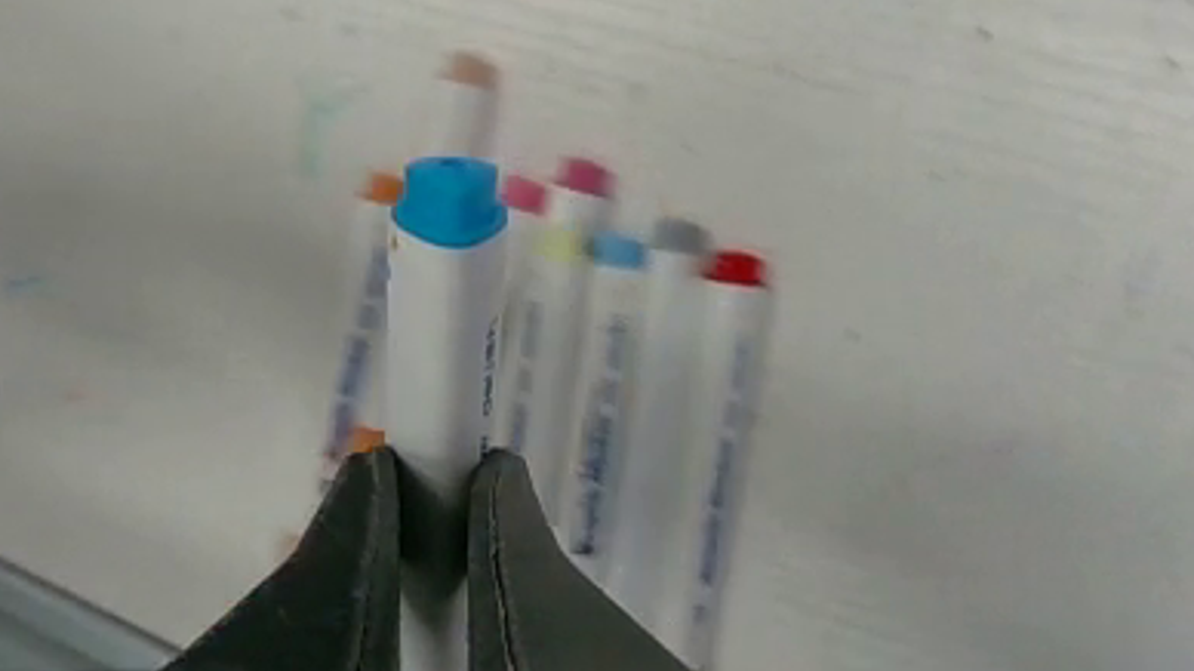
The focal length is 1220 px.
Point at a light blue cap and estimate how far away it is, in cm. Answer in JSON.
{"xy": [453, 210], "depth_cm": 12.5}
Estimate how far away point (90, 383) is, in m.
0.34
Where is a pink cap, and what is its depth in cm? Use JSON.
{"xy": [583, 173], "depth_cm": 27.7}
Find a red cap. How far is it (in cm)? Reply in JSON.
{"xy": [733, 266], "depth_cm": 26.3}
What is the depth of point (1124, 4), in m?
0.23
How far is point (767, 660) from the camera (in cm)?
26.2
